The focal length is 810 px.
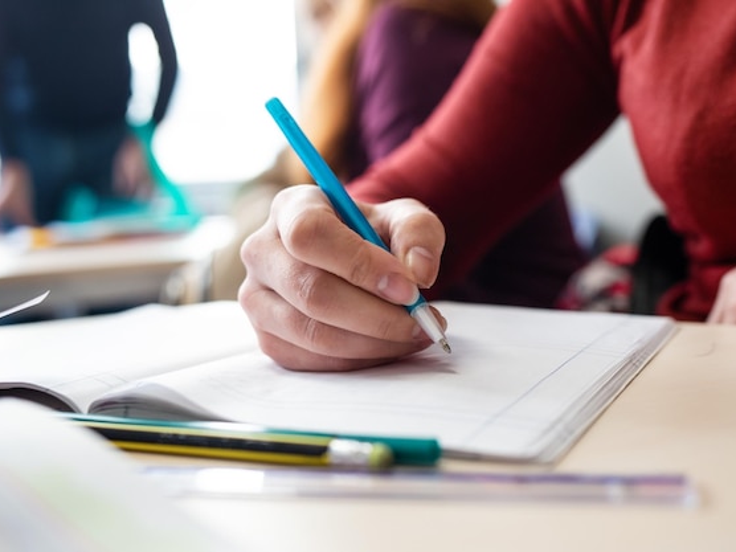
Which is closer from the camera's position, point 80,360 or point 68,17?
point 80,360

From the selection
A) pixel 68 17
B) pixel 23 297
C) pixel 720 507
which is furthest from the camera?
pixel 68 17

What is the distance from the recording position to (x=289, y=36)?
4.43ft

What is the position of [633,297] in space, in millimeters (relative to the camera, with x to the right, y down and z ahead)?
(245, 20, 750)

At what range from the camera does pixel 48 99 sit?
1.40 m

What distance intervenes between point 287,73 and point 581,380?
1109 millimetres

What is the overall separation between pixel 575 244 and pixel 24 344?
86 centimetres

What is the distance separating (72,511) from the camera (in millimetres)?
218

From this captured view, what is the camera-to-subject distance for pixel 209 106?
165cm

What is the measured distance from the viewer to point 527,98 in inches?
28.2

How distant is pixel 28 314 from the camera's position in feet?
3.73

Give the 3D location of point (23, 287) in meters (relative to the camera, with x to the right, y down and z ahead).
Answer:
(-0.44, 0.02, 1.04)

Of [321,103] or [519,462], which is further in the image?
[321,103]

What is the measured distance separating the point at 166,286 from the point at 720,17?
80cm

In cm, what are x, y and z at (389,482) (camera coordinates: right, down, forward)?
(1, 7, 28)

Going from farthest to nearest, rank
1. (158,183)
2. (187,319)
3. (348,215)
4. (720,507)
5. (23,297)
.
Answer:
(158,183)
(23,297)
(187,319)
(348,215)
(720,507)

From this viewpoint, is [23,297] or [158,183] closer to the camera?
[23,297]

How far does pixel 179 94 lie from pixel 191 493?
1422mm

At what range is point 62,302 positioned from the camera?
1.13 m

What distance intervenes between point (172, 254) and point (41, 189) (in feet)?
1.90

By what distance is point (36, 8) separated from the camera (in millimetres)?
1237

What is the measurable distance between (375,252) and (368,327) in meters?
0.04

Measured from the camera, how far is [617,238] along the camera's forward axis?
2.02 m
